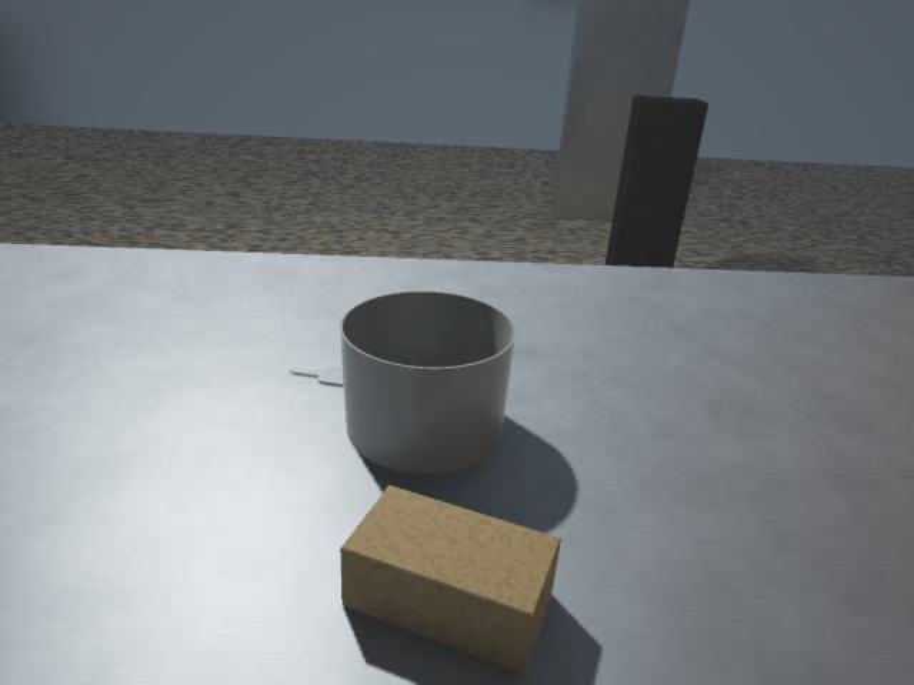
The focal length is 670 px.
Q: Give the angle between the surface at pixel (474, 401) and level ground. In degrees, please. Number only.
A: 88
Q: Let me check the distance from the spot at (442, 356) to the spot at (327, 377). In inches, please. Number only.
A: 4.1
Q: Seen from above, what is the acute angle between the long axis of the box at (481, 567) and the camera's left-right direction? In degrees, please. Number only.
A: 21
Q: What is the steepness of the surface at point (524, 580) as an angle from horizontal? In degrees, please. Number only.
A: 0
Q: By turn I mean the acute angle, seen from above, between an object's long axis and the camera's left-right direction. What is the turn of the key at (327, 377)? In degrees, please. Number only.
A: 10
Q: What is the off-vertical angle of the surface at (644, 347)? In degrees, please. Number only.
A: 90
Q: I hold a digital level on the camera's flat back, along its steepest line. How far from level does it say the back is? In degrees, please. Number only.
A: 63
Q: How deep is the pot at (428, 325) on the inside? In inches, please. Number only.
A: 3.4
